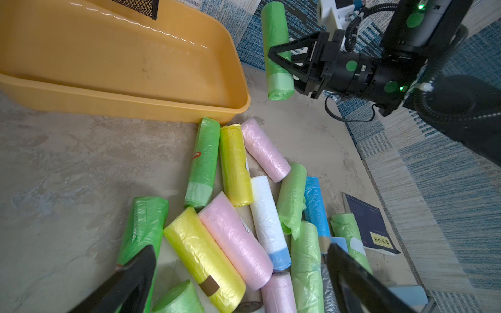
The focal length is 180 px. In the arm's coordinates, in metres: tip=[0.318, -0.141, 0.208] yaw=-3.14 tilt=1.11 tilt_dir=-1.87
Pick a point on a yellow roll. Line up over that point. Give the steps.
Yellow roll: at (201, 252)
Going straight down, the gripper lands at: (168, 261)
Error right in the image ≈ 0.028 m
Error up in the image ≈ 0.008 m
Image right, in the arm's axes = (cos(yaw), sin(yaw)) = (cos(-3.14), sin(-3.14)) = (-1.000, -0.002)
Image up, in the arm's axes = (-sin(yaw), cos(yaw)) = (0.002, -1.000)
Move = error right × image right + error up × image up = 0.028 × (-1.000, -0.002) + 0.008 × (0.002, -1.000) = (-0.028, -0.008) m
Target = tip + move = (0.318, -0.141) + (-0.028, -0.008) = (0.290, -0.149) m
Length of the move = √((-0.028)² + (-0.008)²) = 0.029 m
Lined up already (within 0.02 m)? 0.029 ≥ 0.02, so no
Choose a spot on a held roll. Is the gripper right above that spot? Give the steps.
Held roll: at (275, 40)
Going straight down, the gripper lands at: (168, 261)
Error right in the image ≈ 0.072 m
Error up in the image ≈ 0.292 m
Image right, in the arm's axes = (cos(yaw), sin(yaw)) = (cos(-3.14), sin(-3.14)) = (-1.000, -0.002)
Image up, in the arm's axes = (-sin(yaw), cos(yaw)) = (0.002, -1.000)
Move = error right × image right + error up × image up = 0.072 × (-1.000, -0.002) + 0.292 × (0.002, -1.000) = (-0.071, -0.292) m
Target = tip + move = (0.318, -0.141) + (-0.071, -0.292) = (0.247, -0.433) m
Length of the move = √((-0.071)² + (-0.292)²) = 0.301 m
Lined up (within 0.02 m)? 0.301 ≥ 0.02, so no
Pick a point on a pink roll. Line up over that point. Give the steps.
Pink roll: at (233, 238)
Going straight down, the gripper lands at: (168, 261)
Error right in the image ≈ 0.071 m
Error up in the image ≈ 0.026 m
Image right, in the arm's axes = (cos(yaw), sin(yaw)) = (cos(-3.14), sin(-3.14)) = (-1.000, -0.002)
Image up, in the arm's axes = (-sin(yaw), cos(yaw)) = (0.002, -1.000)
Move = error right × image right + error up × image up = 0.071 × (-1.000, -0.002) + 0.026 × (0.002, -1.000) = (-0.071, -0.026) m
Target = tip + move = (0.318, -0.141) + (-0.071, -0.026) = (0.247, -0.167) m
Length of the move = √((-0.071)² + (-0.026)²) = 0.076 m
Lined up already (within 0.02 m)? 0.076 ≥ 0.02, so no
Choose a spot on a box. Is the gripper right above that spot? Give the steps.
Box: at (122, 62)
Going straight down, the gripper lands at: (168, 261)
Error right in the image ≈ -0.142 m
Error up in the image ≈ 0.283 m
Image right, in the arm's axes = (cos(yaw), sin(yaw)) = (cos(-3.14), sin(-3.14)) = (-1.000, -0.002)
Image up, in the arm's axes = (-sin(yaw), cos(yaw)) = (0.002, -1.000)
Move = error right × image right + error up × image up = -0.142 × (-1.000, -0.002) + 0.283 × (0.002, -1.000) = (0.143, -0.283) m
Target = tip + move = (0.318, -0.141) + (0.143, -0.283) = (0.461, -0.424) m
Length of the move = √(0.143² + (-0.283)²) = 0.317 m
Lined up (within 0.02 m)? 0.317 ≥ 0.02, so no
